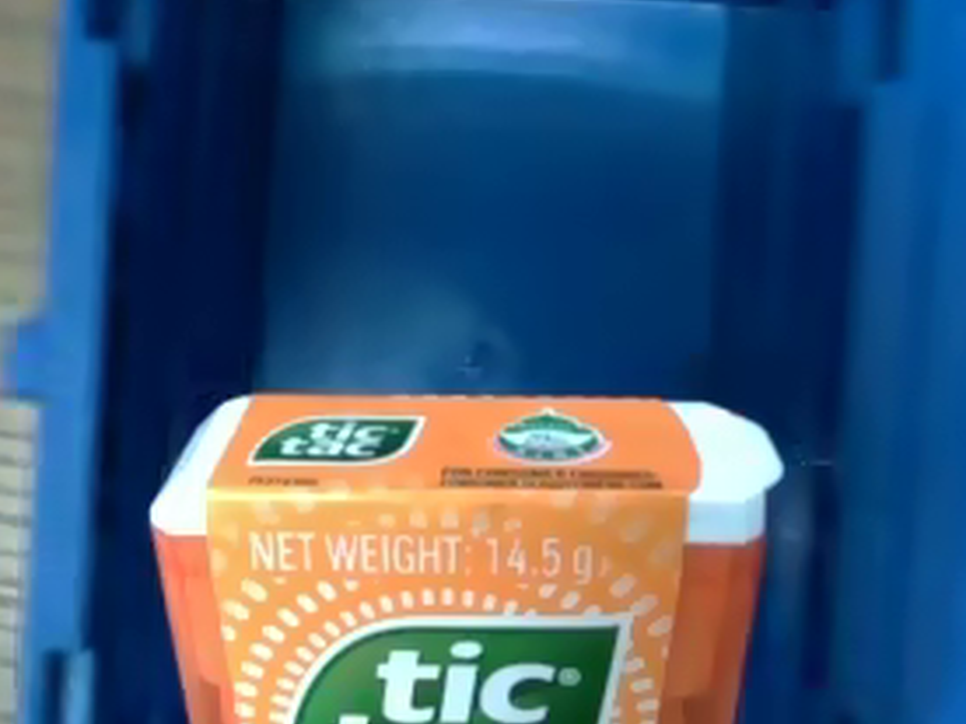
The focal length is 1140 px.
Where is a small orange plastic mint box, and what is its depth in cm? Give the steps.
Position in the image: (460, 564)
Edges: (194, 723), (729, 723)
Apparent span = 729 − 194 = 535 px
True span ≈ 3.4 cm
Distance = focal length × true span ÷ apparent span = 1140 × 3.4 ÷ 535 = 7.2 cm
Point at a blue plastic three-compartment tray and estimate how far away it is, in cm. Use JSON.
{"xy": [880, 54], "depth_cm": 12.4}
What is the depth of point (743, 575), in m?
0.067
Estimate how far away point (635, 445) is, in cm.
7.0
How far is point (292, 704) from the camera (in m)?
0.070
